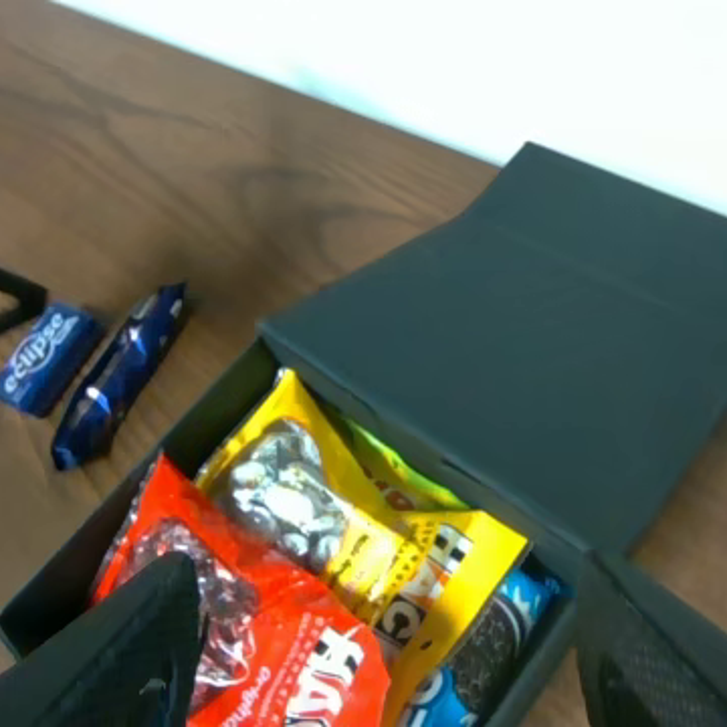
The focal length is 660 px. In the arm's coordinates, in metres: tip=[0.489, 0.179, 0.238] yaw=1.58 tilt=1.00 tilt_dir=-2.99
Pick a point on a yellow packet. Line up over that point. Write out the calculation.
Yellow packet: at (283, 477)
Spot straight below the gripper: (493, 708)
Error right in the picture ≈ -0.090 m
Error up in the picture ≈ 0.099 m
Picture right, in the arm's axes = (cos(yaw), sin(yaw)) = (cos(1.58), sin(1.58)) = (-0.009, 1.000)
Picture up, in the arm's axes = (-sin(yaw), cos(yaw)) = (-1.000, -0.009)
Move = error right × picture right + error up × picture up = -0.090 × (-0.009, 1.000) + 0.099 × (-1.000, -0.009) = (-0.098, -0.091) m
New position = tip + move = (0.489, 0.179) + (-0.098, -0.091) = (0.391, 0.088) m
Distance to move = √((-0.098)² + (-0.091)²) = 0.134 m
Lined up already (within 0.02 m)? 0.134 ≥ 0.02, so no
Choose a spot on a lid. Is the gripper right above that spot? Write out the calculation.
Lid: at (552, 334)
Spot straight below the gripper: (493, 708)
Error right in the picture ≈ 0.047 m
Error up in the picture ≈ 0.176 m
Picture right, in the arm's axes = (cos(yaw), sin(yaw)) = (cos(1.58), sin(1.58)) = (-0.009, 1.000)
Picture up, in the arm's axes = (-sin(yaw), cos(yaw)) = (-1.000, -0.009)
Move = error right × picture right + error up × picture up = 0.047 × (-0.009, 1.000) + 0.176 × (-1.000, -0.009) = (-0.176, 0.045) m
New position = tip + move = (0.489, 0.179) + (-0.176, 0.045) = (0.313, 0.224) m
Distance to move = √((-0.176)² + 0.045²) = 0.182 m
Lined up (within 0.02 m)? 0.182 ≥ 0.02, so no
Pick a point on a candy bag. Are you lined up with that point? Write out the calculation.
Candy bag: at (291, 669)
Spot straight below the gripper: (493, 708)
Error right in the picture ≈ -0.074 m
Error up in the picture ≈ 0.012 m
Picture right, in the arm's axes = (cos(yaw), sin(yaw)) = (cos(1.58), sin(1.58)) = (-0.009, 1.000)
Picture up, in the arm's axes = (-sin(yaw), cos(yaw)) = (-1.000, -0.009)
Move = error right × picture right + error up × picture up = -0.074 × (-0.009, 1.000) + 0.012 × (-1.000, -0.009) = (-0.011, -0.074) m
New position = tip + move = (0.489, 0.179) + (-0.011, -0.074) = (0.478, 0.105) m
Distance to move = √((-0.011)² + (-0.074)²) = 0.075 m
Lined up (within 0.02 m)? 0.075 ≥ 0.02, so no
